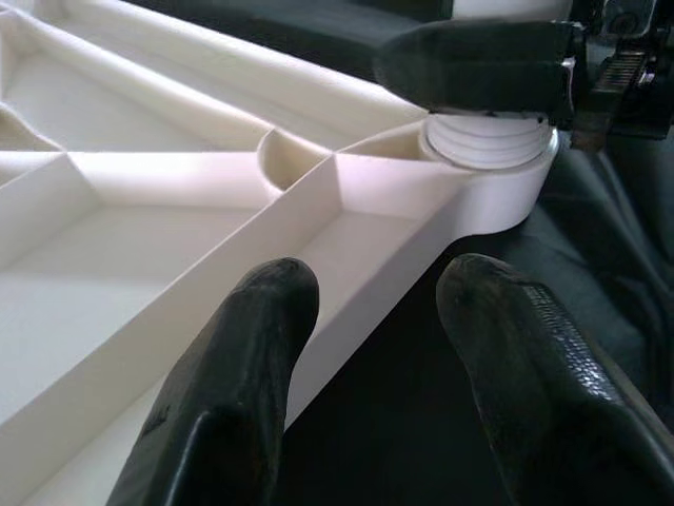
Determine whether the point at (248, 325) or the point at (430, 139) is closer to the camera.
In this photo, of the point at (248, 325) and the point at (430, 139), the one closer to the camera is the point at (248, 325).
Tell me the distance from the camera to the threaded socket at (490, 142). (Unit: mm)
The distance between the lens and the threaded socket at (490, 142) is 155 mm.
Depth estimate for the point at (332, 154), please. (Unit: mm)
The estimated depth of the point at (332, 154) from the camera is 160 mm.
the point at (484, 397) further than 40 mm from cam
Yes
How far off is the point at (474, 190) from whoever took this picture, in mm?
The distance between the lens and the point at (474, 190) is 164 mm.
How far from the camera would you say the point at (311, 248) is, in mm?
Looking through the camera, the point at (311, 248) is about 163 mm away.
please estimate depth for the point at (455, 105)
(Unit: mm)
The distance from the camera to the point at (455, 105) is 133 mm.
